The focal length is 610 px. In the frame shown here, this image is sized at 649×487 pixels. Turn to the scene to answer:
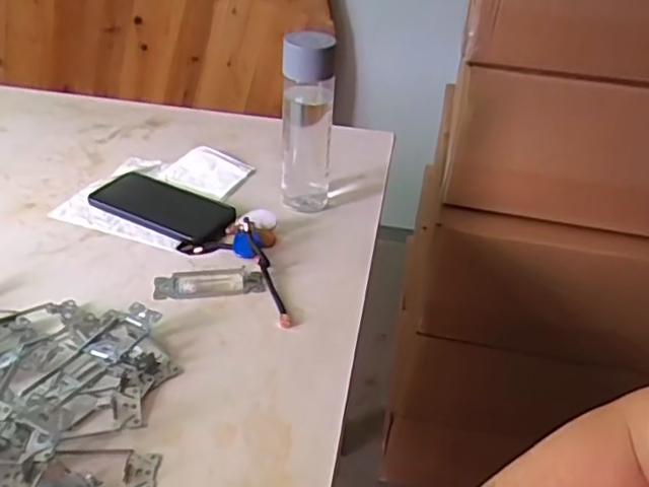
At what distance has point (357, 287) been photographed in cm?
63.7

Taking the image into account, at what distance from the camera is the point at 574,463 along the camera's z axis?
0.374 metres

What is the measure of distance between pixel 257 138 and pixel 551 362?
0.601 meters

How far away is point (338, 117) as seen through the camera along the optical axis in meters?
2.019

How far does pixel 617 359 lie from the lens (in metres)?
0.980

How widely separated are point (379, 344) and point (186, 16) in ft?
3.041

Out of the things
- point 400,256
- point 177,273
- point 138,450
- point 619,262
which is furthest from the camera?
point 400,256

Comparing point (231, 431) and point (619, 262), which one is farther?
point (619, 262)

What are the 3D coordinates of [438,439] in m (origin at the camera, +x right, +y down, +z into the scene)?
(0.215, 0.370, 1.152)

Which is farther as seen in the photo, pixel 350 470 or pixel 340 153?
pixel 350 470

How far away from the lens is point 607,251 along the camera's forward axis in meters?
0.850

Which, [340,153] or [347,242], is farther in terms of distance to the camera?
[340,153]

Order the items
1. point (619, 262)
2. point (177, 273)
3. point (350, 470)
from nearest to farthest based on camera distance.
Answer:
point (177, 273) < point (619, 262) < point (350, 470)

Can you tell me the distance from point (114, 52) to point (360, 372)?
97.9cm

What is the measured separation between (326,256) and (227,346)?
0.576 ft

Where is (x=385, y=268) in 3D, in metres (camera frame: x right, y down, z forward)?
(0.204, 0.082, 2.031)

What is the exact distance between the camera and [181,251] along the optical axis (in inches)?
25.75

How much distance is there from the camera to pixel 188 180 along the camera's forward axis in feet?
2.515

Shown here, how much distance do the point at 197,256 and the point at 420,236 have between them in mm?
709

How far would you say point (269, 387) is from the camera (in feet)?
1.687

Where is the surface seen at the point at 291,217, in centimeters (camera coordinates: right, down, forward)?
(-3.9, -3.0, 71.9)

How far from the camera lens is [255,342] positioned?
559 mm

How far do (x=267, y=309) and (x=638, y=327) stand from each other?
636 mm
